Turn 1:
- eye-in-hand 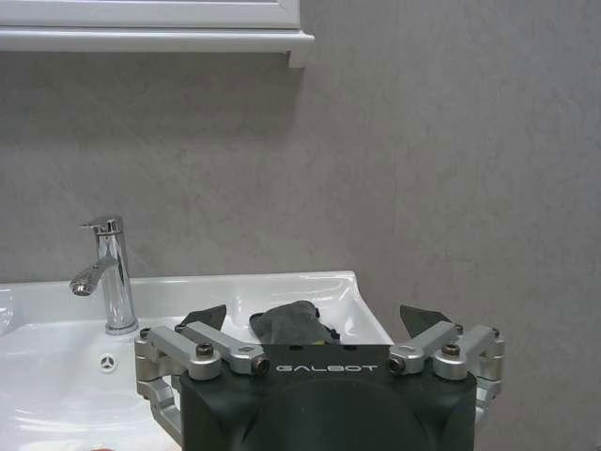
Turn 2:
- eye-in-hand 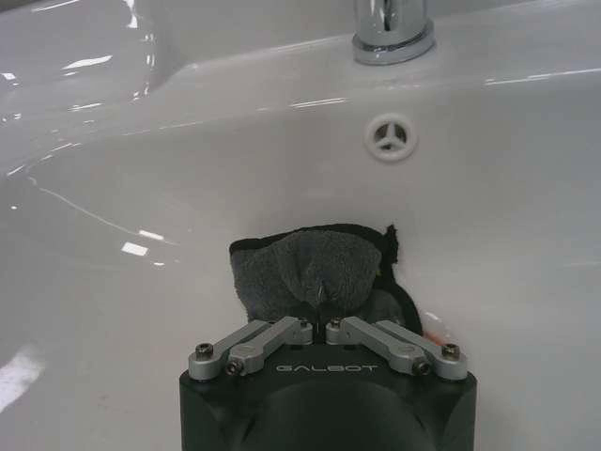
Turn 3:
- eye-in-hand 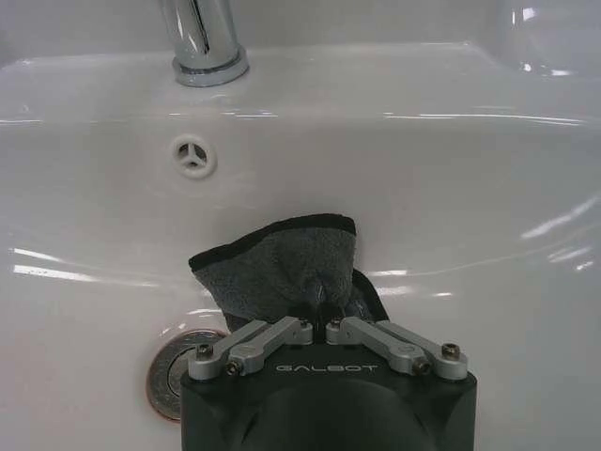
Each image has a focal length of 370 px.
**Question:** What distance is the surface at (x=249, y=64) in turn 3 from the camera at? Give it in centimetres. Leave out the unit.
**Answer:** 25.6

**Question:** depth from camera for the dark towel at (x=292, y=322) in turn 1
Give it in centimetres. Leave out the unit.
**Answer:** 49.7

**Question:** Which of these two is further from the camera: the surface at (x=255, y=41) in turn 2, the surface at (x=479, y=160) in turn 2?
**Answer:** surface at (x=255, y=41) in turn 2

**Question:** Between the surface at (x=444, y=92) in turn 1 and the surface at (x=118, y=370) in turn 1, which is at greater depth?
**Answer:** surface at (x=444, y=92) in turn 1

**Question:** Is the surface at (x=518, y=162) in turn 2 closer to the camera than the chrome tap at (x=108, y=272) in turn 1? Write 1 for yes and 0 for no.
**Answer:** 1

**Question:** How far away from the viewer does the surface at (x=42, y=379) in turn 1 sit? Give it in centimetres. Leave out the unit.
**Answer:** 49.3

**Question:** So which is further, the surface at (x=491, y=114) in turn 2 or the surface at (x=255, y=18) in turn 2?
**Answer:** surface at (x=255, y=18) in turn 2

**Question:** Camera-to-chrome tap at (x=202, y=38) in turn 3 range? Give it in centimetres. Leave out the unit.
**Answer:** 23.1

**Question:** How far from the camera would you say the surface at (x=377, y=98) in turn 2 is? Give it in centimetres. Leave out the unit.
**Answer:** 21.8

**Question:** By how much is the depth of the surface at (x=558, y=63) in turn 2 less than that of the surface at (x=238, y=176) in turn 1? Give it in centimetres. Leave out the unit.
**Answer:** 42.2

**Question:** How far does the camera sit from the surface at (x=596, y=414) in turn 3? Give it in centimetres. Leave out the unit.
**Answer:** 20.5

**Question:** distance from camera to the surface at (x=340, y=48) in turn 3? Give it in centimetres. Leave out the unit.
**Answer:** 26.3

